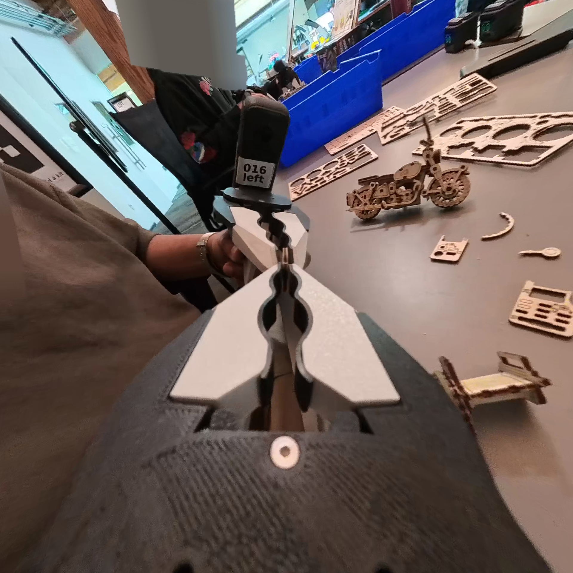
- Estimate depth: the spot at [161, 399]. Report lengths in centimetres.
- Approximately 6.4 centimetres.
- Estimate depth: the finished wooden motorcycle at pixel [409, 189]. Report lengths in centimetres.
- Approximately 26.3 centimetres.
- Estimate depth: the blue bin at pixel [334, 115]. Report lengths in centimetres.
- Approximately 55.2 centimetres.
